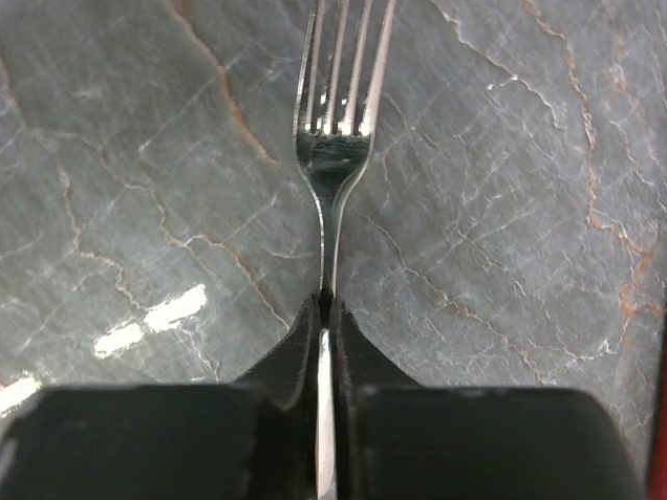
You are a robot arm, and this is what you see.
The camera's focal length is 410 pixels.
The z-distance from the camera to the spot at <253, 333> is 153 millimeters.
The distance between the lens and the spot at <566, 204> is 161 millimeters.
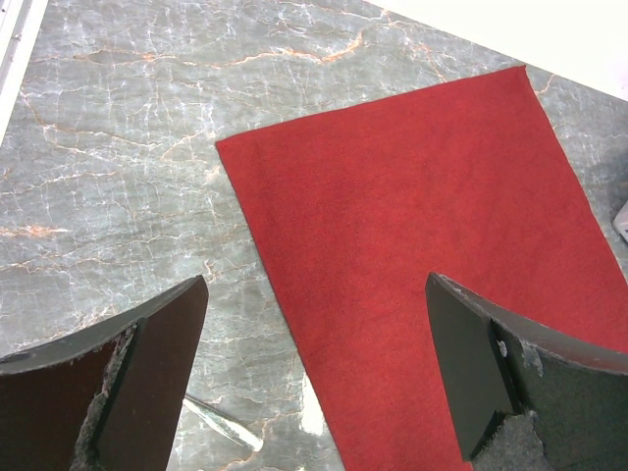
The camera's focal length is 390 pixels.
The z-distance from the camera to the spot at <454, 166> is 507 millimeters.
The distance between the lens and the spot at <85, 366> is 74 millimeters.
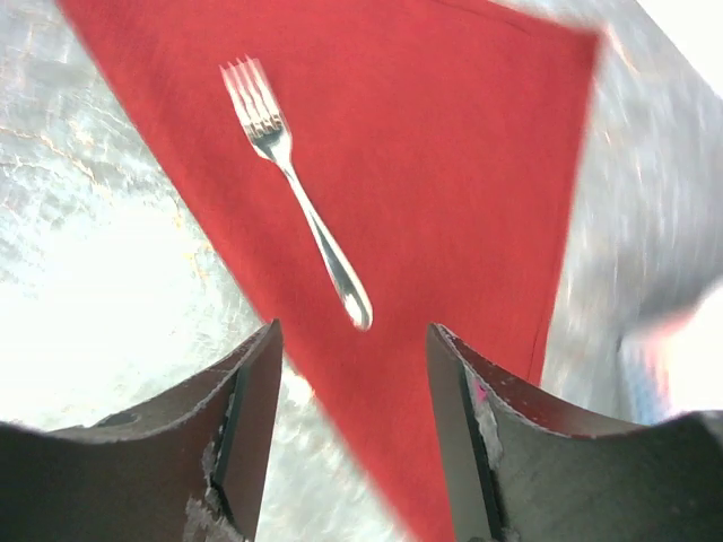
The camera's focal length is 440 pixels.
The z-distance from the camera to the spot at <549, 200> is 348 millimeters.
The distance between the lens and the spot at <425, 176> is 327 millimeters.
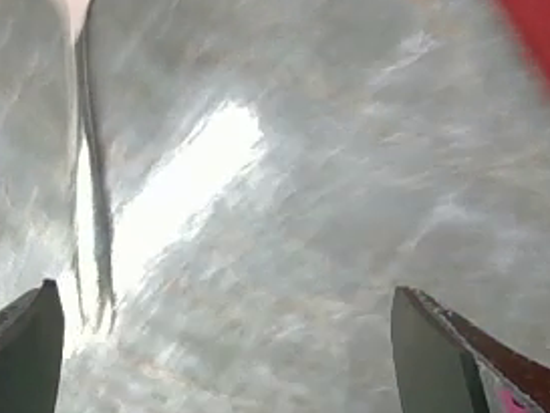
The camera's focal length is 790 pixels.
The z-distance from the camera to the spot at <462, 260> is 283 millimeters.
The distance between the lens and the spot at <222, 65> is 300 millimeters.
